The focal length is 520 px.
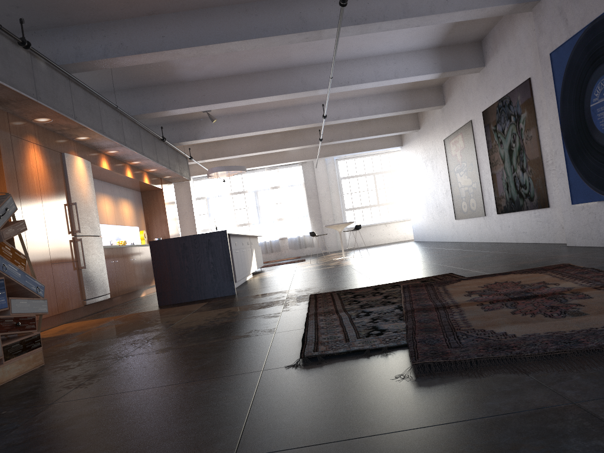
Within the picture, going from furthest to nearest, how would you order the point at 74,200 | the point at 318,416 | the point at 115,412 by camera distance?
the point at 74,200 → the point at 115,412 → the point at 318,416

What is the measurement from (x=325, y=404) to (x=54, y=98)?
6172 mm

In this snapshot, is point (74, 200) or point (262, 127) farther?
point (262, 127)

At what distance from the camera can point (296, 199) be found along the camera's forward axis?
21413mm

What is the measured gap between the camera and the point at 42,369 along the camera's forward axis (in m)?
3.77

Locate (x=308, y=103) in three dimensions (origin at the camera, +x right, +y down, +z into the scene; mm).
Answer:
(-385, -3324, 12918)

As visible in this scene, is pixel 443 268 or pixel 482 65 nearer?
pixel 443 268

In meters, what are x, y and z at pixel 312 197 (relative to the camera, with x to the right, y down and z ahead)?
(-0.47, -1.64, 21.46)

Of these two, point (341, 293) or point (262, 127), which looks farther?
point (262, 127)

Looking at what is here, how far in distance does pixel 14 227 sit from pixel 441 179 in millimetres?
12043

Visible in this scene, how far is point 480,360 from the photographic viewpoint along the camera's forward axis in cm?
234

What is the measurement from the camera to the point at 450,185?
13595 mm

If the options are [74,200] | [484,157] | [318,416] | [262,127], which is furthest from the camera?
[262,127]

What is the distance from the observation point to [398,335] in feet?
9.83

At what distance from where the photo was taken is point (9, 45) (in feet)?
18.6

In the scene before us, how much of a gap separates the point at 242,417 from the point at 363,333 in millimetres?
1311

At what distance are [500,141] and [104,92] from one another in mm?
7584

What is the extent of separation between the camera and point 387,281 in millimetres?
6376

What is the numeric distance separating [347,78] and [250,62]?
6.24 ft

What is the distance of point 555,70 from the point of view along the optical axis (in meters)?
7.14

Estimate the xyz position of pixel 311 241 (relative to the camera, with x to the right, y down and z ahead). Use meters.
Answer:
(-0.53, 0.15, 21.23)

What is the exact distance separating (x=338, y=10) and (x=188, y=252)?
4.02 m

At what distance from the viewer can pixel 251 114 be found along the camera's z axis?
509 inches
